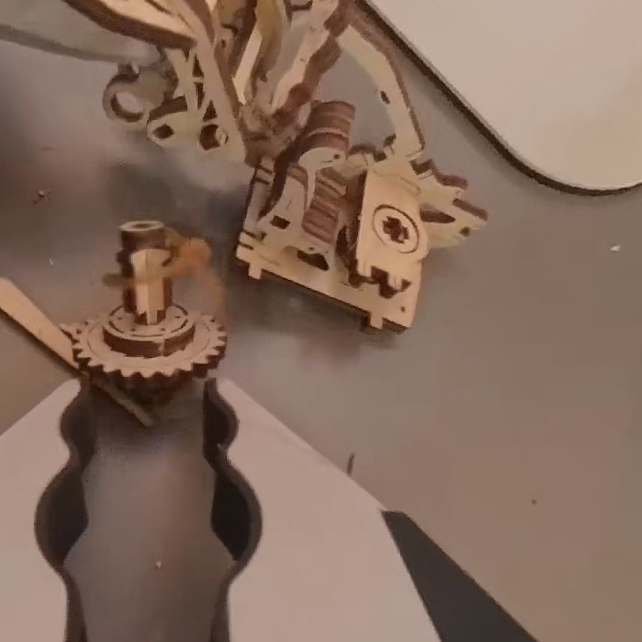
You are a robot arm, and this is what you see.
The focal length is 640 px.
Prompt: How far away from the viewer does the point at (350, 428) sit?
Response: 162 millimetres.

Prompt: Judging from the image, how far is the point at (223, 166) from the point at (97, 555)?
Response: 108 millimetres.

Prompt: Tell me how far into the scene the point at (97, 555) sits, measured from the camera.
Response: 131 millimetres.

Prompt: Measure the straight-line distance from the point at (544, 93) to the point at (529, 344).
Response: 74 millimetres.

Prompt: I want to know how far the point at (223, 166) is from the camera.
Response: 182 millimetres.

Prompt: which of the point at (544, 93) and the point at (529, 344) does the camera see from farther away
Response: The point at (544, 93).

